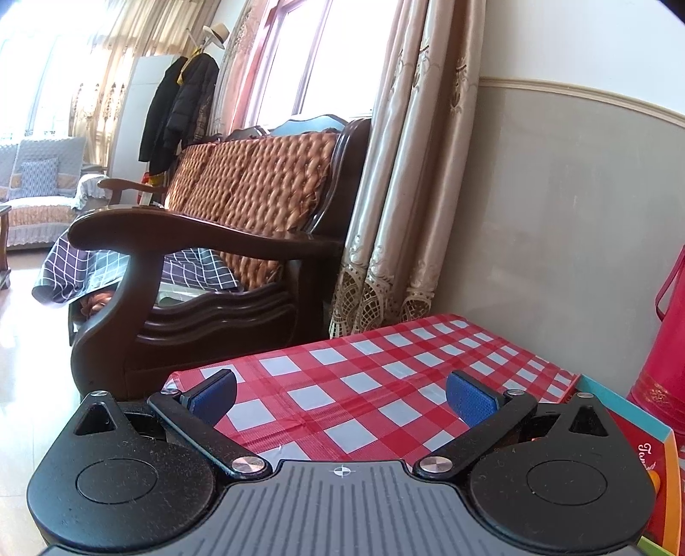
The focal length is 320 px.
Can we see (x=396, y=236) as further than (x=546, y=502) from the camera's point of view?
Yes

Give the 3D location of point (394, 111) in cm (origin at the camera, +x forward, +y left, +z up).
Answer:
(58.1, -10.8, 38.4)

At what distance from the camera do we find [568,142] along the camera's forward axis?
1.518 ft

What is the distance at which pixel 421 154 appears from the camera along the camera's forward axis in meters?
0.575

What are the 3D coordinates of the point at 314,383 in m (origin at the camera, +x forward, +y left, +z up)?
(0.306, 0.027, -0.087)

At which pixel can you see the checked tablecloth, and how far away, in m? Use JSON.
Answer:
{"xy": [364, 384], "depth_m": 0.323}

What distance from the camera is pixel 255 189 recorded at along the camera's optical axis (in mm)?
952

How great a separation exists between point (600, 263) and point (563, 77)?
0.409 meters

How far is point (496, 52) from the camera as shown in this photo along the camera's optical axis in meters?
0.532

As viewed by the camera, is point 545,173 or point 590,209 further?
point 545,173

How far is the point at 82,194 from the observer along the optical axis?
158.7 cm

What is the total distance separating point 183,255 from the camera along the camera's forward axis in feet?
3.012

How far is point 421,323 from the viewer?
0.534 meters

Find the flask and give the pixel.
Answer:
(661,354)

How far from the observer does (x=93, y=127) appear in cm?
204.1

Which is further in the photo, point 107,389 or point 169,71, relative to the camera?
point 169,71

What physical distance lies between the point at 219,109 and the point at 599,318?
197.0 cm

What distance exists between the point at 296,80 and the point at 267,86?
11.89 inches

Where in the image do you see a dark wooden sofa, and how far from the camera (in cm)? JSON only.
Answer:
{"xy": [214, 239], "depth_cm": 53.6}

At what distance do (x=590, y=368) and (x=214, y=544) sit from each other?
2.146 feet
